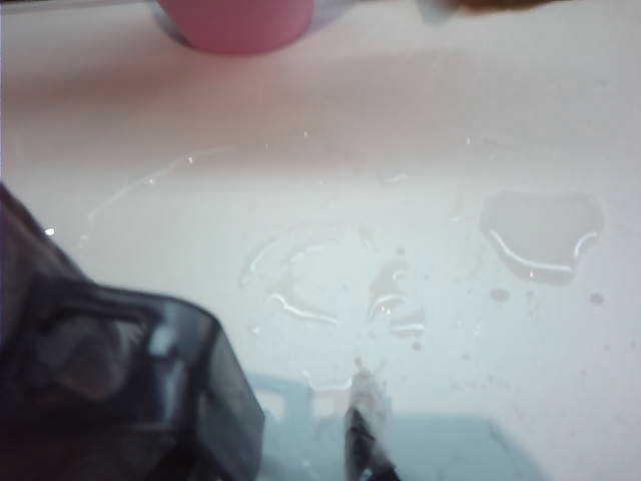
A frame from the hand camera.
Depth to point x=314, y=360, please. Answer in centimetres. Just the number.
14.7

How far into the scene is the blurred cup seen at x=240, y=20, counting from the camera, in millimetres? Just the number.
251

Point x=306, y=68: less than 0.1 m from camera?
no

